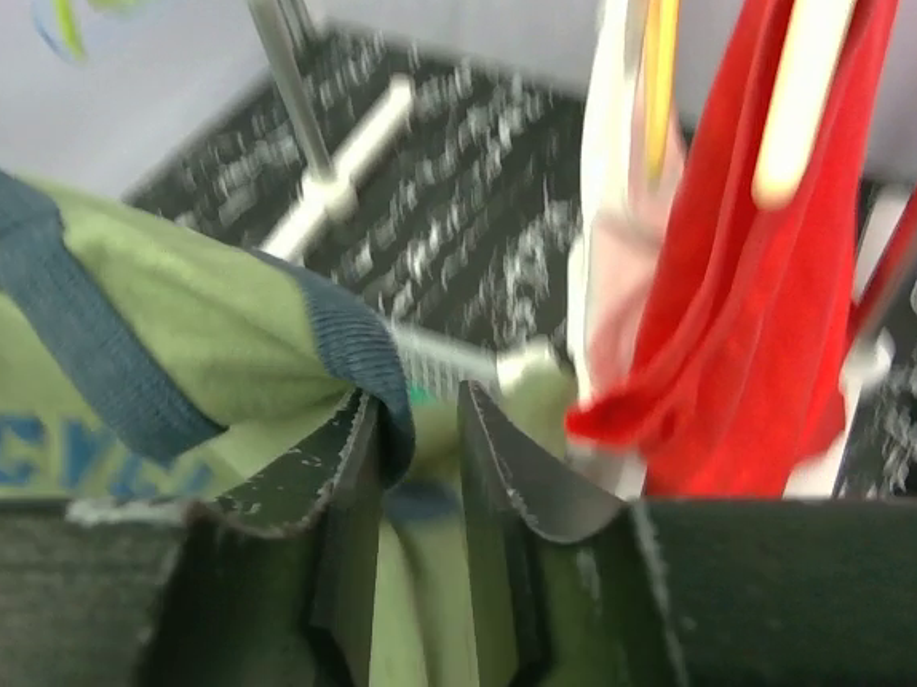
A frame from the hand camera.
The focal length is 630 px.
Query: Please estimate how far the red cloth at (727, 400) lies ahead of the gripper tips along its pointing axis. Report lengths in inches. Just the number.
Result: 3.4
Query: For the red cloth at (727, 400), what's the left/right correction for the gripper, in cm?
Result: right by 15.3
